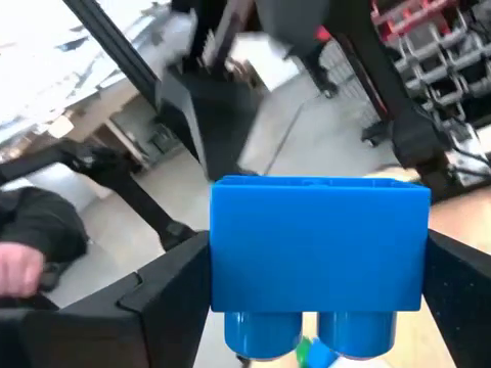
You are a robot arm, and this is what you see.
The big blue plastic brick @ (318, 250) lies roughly 0.016 m from the fingertips.
